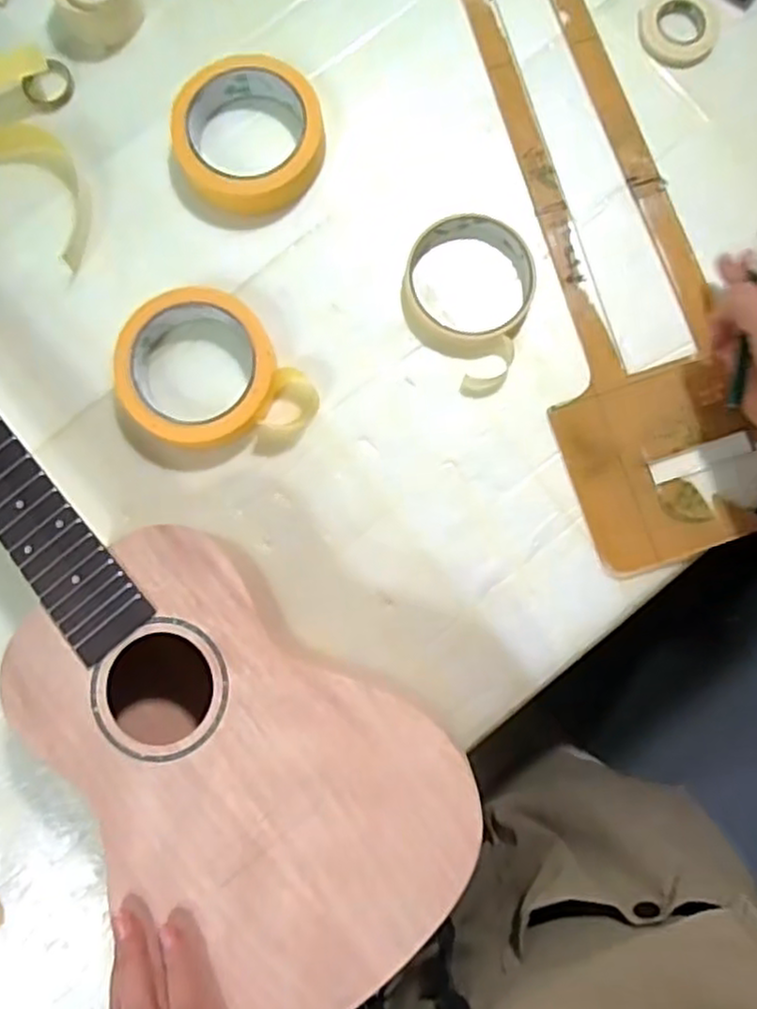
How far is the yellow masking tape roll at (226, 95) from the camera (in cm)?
46.1
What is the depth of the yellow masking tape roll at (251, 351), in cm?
44.6
